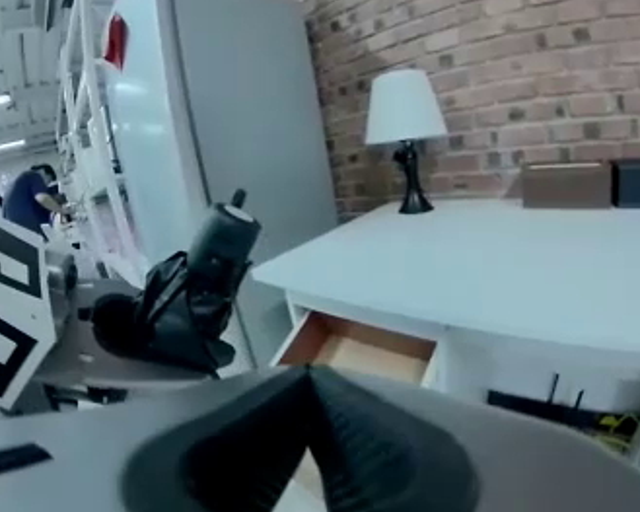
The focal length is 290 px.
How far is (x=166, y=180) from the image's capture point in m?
0.65

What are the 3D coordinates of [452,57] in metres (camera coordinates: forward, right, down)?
(0.660, 0.373, -0.539)

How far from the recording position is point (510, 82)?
0.60 metres

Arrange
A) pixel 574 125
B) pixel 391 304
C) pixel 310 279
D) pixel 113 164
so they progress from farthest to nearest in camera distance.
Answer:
1. pixel 113 164
2. pixel 574 125
3. pixel 310 279
4. pixel 391 304

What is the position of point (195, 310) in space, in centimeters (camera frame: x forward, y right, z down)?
(18.3, -8.1, 3.7)

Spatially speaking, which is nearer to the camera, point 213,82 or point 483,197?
point 213,82

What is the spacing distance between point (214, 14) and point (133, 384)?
2.675ft

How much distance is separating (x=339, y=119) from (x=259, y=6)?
45.8 centimetres

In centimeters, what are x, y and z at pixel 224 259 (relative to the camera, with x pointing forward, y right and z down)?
(18.2, -6.1, 0.3)

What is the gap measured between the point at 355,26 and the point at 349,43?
0.202 feet

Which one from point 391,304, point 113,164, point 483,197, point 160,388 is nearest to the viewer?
point 160,388

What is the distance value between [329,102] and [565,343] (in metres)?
0.99

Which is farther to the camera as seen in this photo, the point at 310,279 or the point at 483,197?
the point at 483,197

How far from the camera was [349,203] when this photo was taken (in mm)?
1074

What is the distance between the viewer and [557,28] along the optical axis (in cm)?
46.9

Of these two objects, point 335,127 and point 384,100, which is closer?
point 384,100

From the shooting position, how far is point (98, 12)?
28.05 inches

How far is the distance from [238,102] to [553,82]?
807 mm

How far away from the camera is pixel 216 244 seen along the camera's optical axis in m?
0.18

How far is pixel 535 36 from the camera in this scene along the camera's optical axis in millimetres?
509

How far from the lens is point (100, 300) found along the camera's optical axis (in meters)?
0.19

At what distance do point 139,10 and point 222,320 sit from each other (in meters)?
0.78

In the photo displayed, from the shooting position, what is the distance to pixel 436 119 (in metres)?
0.63
